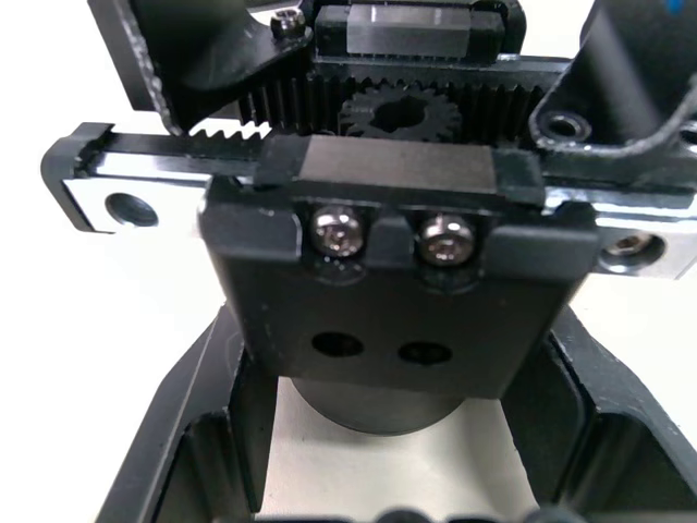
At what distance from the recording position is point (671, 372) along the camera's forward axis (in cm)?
9.6

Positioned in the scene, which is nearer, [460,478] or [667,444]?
[667,444]

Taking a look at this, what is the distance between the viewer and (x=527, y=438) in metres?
0.071

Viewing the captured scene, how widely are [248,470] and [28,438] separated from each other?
57 mm

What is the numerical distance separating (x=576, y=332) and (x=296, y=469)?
0.191 ft

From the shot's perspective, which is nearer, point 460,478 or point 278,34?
point 278,34

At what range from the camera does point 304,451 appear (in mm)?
87

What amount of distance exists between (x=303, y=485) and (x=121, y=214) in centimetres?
6.1

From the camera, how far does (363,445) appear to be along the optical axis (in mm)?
88

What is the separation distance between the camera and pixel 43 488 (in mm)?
83

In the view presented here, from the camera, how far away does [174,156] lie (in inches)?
2.13

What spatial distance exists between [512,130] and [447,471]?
6.5 cm

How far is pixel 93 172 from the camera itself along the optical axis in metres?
0.053

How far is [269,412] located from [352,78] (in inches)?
2.17

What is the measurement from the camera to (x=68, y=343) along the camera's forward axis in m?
0.103

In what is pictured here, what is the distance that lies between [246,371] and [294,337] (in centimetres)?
1.4

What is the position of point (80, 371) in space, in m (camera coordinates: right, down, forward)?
(-0.062, 0.026, 0.099)

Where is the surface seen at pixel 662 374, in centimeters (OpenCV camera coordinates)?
(7.1, 2.6, 9.6)

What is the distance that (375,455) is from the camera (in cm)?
8.6

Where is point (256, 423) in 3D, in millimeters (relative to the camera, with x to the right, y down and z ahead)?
(-14, 26, 68)
